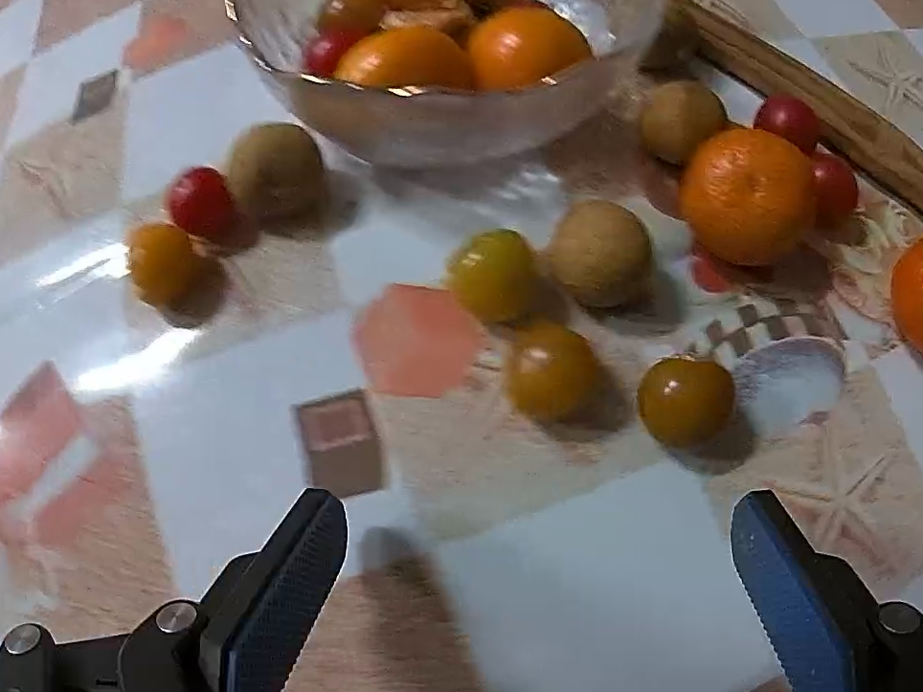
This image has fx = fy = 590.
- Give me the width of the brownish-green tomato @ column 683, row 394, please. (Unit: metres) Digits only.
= 0.022
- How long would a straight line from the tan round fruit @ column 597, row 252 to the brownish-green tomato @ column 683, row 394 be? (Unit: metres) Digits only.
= 0.038
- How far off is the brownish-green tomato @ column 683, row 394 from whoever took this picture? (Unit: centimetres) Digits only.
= 12.6
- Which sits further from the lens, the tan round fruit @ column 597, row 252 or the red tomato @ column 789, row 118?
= red tomato
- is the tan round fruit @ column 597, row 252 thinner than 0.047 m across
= yes
